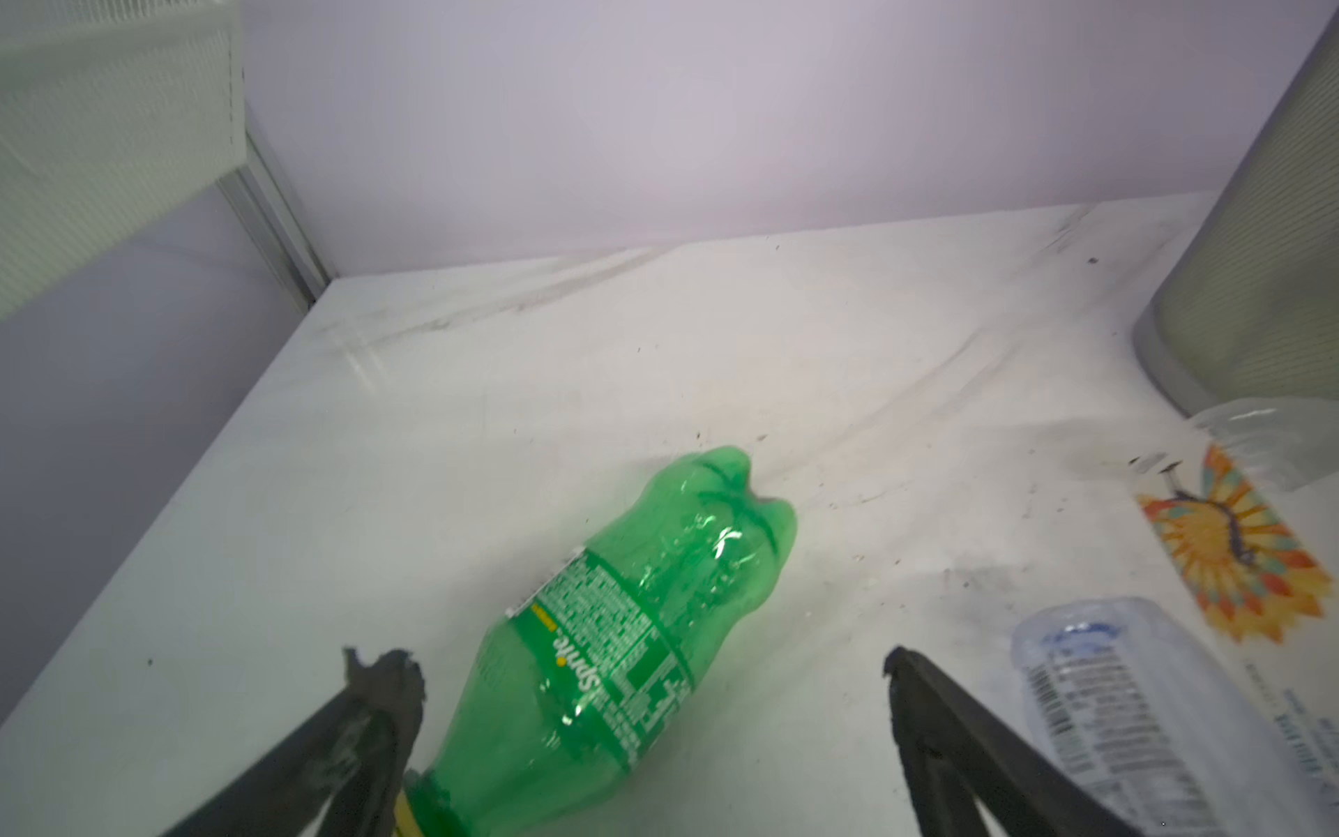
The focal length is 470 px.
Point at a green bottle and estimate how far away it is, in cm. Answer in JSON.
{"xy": [593, 660], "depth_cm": 13.8}
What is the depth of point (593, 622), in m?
0.144
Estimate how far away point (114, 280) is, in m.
0.265
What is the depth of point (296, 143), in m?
0.365
